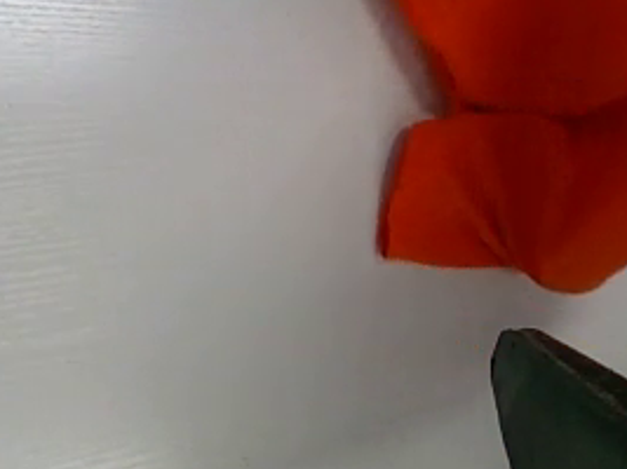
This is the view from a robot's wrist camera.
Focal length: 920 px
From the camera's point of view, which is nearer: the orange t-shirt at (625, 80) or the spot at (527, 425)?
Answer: the spot at (527, 425)
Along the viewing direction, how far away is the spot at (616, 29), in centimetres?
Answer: 49.7 cm
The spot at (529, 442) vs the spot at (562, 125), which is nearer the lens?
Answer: the spot at (529, 442)
